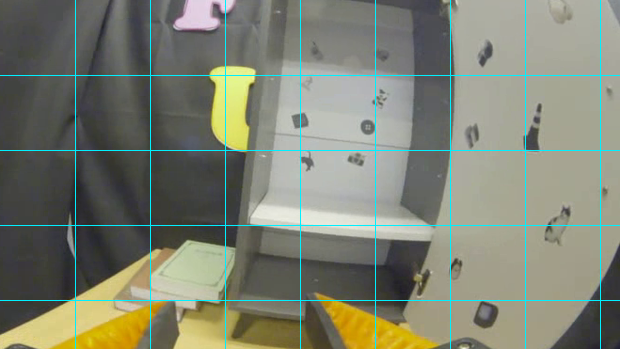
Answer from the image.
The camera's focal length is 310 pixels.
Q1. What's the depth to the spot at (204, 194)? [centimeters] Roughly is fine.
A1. about 107 cm

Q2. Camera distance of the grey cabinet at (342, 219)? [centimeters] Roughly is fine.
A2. about 65 cm

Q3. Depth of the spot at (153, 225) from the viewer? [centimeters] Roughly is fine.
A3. about 108 cm

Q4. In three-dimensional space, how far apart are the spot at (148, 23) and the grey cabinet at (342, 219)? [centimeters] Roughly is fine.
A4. about 120 cm

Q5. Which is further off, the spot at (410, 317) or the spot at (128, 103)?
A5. the spot at (128, 103)

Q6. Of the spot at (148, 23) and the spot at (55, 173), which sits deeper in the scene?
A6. the spot at (148, 23)

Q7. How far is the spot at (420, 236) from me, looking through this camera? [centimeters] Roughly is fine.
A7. about 59 cm

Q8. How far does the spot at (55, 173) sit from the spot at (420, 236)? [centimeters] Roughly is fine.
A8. about 122 cm

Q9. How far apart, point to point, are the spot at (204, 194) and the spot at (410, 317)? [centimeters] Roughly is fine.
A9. about 85 cm

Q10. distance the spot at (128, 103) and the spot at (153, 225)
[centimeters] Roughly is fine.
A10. about 58 cm

